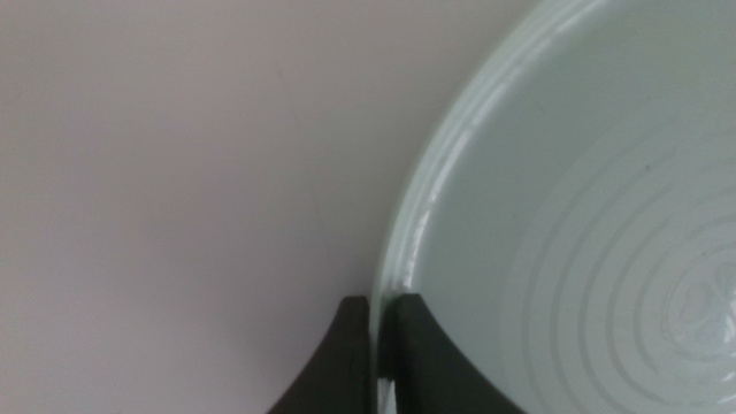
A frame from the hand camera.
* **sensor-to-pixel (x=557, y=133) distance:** 11.9 cm
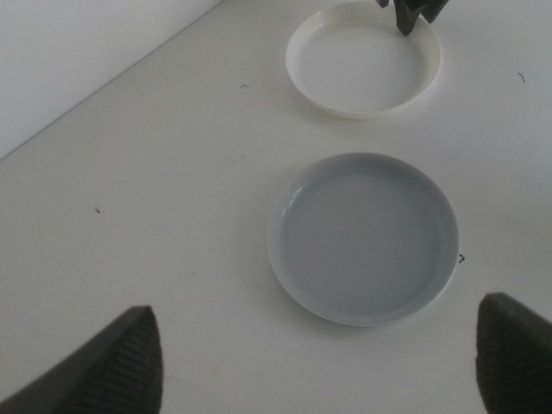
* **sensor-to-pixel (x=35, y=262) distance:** 56.0 cm
